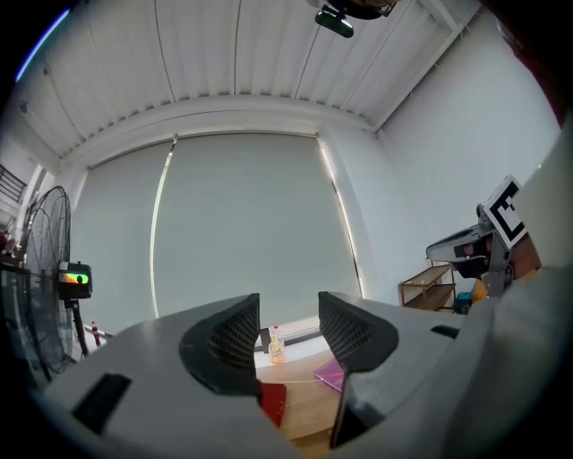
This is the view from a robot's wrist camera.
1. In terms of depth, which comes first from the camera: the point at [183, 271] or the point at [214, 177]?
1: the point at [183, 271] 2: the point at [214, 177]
1: the point at [183, 271]
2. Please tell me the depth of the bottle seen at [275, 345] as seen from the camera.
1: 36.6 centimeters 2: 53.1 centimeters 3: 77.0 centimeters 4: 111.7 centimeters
3: 77.0 centimeters
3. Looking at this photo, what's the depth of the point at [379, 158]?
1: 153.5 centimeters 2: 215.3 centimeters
1: 153.5 centimeters
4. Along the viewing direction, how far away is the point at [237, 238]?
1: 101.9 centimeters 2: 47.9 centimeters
1: 101.9 centimeters
